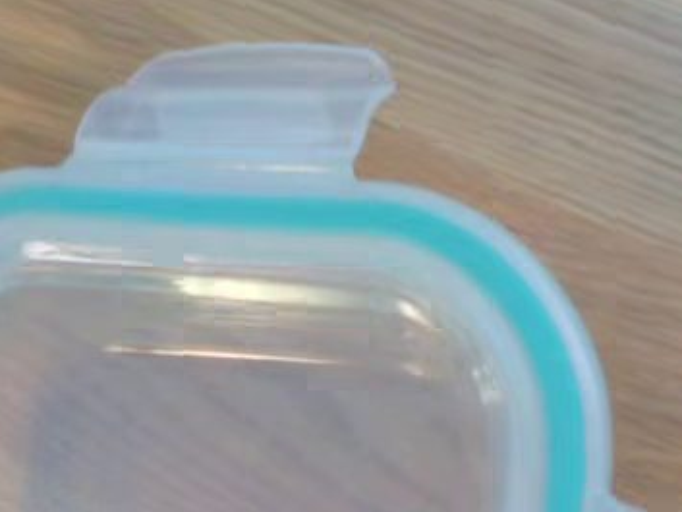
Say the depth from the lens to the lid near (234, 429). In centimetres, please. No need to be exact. 25
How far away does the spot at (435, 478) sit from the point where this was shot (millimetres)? 243
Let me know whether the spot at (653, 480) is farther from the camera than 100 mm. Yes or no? Yes.
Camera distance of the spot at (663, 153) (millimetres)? 246
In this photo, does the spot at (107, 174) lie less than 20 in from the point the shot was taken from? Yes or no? Yes.
